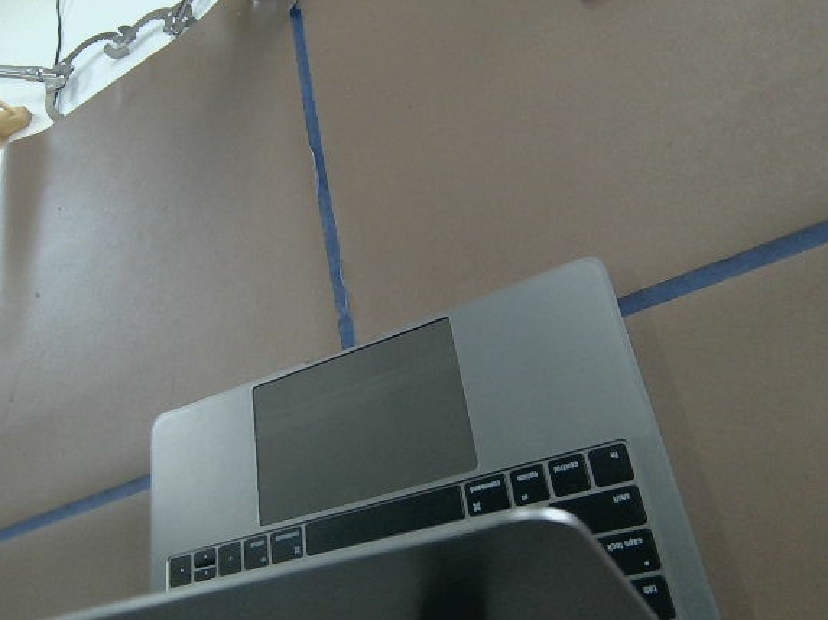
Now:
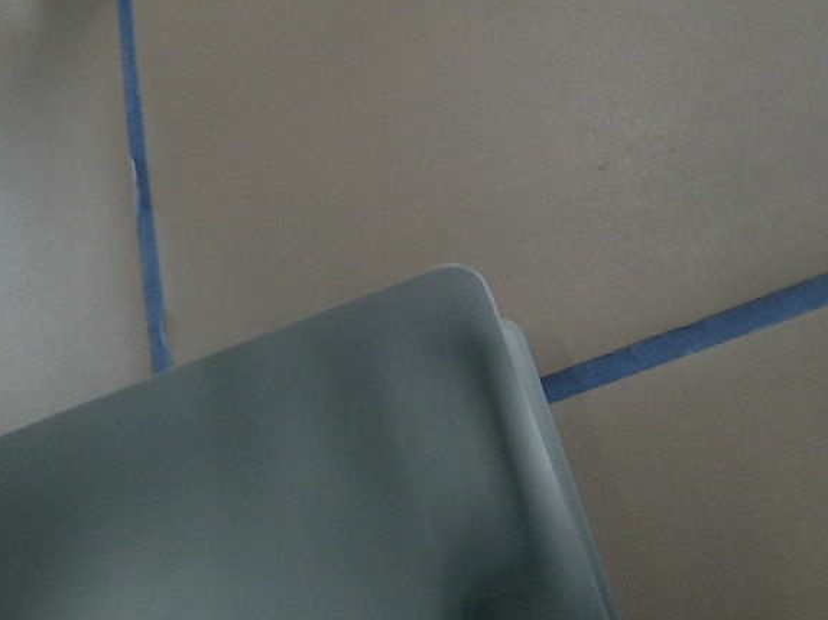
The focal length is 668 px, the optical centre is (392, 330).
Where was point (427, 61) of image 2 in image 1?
[536, 66]
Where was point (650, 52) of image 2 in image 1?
[712, 53]
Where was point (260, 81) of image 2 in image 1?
[407, 86]
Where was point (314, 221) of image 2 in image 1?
[450, 192]
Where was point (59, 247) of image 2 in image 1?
[260, 217]
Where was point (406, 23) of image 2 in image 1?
[520, 36]
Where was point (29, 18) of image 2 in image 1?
[223, 41]
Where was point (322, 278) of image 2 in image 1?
[457, 233]
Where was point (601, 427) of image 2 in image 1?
[660, 331]
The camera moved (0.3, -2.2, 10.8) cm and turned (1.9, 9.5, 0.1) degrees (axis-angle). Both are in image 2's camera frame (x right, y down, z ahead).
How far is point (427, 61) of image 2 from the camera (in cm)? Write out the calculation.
Match in image 1: (536, 66)
Lens distortion: small
With the camera's turn undone = (536, 66) rotated by (-1.9, -9.5, -0.1) degrees = (422, 96)
Parallax in y = 96 − 61 = 35 px
Pixels from centre = 96 − 330 = -234 px
Depth = (focal length × move down − pixels from centre × move ahead) ÷ parallax = (668 × (-2.2) − (-234) × 10.8) ÷ 35 = (-1469.6 − (-2527.2)) ÷ 35 = 1057.6 ÷ 35 = 30.2 cm
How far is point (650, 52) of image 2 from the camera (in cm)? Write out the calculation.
Match in image 1: (712, 53)
Lens distortion: small
With the camera's turn undone = (712, 53) rotated by (-1.9, -9.5, -0.1) degrees = (581, 94)
Parallax in x = 581 − 650 = -69 px
Pixels from centre = 581 − 392 = 189 px
Depth = (focal length × move right − pixels from centre × move ahead) ÷ parallax = (668 × 0.3 − 189 × 10.8) ÷ (-69) = (200.4 − 2041.2) ÷ (-69) = -1840.8 ÷ (-69) = 26.7 cm
